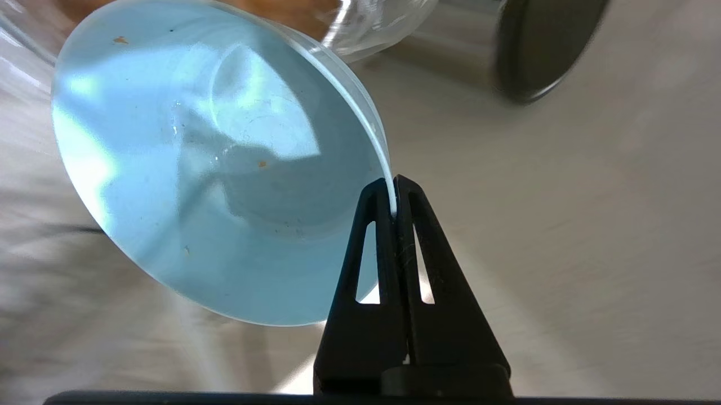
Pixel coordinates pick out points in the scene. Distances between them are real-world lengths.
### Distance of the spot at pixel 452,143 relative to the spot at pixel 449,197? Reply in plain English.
Measured in 3D, the distance from the spot at pixel 449,197 to the spot at pixel 452,143 is 92 millimeters.

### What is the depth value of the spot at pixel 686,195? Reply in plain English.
The range from the camera to the spot at pixel 686,195 is 371 millimeters.

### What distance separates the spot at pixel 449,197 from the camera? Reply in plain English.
From the look of it, the spot at pixel 449,197 is 446 millimeters from the camera.

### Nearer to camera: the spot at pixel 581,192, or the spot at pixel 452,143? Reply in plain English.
Of the spot at pixel 581,192 and the spot at pixel 452,143, the camera is closer to the spot at pixel 581,192.

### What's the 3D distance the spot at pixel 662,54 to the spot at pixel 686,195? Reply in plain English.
The real-world distance between the spot at pixel 662,54 and the spot at pixel 686,195 is approximately 249 millimeters.

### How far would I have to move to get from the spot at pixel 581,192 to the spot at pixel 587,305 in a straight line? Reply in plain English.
In the real scene, the spot at pixel 581,192 and the spot at pixel 587,305 are separated by 134 millimeters, point to point.

